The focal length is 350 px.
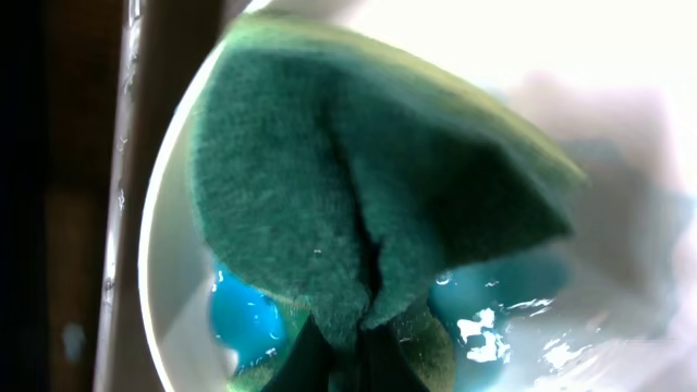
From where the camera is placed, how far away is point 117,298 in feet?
0.34

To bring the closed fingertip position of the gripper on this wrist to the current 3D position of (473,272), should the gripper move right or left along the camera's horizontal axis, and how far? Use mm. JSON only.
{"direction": "right", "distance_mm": 35}

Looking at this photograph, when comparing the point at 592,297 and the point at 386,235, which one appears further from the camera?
the point at 592,297

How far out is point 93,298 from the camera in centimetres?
10.5

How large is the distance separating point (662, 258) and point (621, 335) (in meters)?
0.03

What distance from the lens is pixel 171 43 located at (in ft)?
0.27

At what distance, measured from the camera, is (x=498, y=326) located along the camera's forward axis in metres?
0.10

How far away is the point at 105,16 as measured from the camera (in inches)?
3.21

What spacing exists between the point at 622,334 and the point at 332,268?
0.10m

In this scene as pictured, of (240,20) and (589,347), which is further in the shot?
(589,347)

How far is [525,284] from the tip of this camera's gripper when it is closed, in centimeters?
5.1

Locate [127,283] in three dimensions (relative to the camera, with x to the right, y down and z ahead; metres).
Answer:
(-0.065, 0.026, 0.103)

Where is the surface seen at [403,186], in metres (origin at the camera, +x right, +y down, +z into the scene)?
(0.012, -0.002, 0.078)

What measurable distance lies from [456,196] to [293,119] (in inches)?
1.58

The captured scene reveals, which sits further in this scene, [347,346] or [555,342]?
[555,342]

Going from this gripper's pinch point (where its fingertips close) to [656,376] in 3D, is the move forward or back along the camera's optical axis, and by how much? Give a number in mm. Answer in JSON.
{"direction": "forward", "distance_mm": 20}

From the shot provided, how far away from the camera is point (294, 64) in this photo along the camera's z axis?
7.3cm

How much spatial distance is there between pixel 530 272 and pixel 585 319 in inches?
1.03

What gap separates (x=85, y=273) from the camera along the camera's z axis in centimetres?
10.2

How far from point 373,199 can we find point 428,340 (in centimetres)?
4.8

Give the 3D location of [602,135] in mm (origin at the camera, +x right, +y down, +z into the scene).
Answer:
(63, -15, 87)

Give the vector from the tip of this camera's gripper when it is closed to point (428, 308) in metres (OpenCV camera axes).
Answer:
(0.023, -0.002, 0.004)

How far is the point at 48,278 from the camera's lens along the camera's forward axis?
102mm

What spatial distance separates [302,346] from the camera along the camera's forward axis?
0.227ft
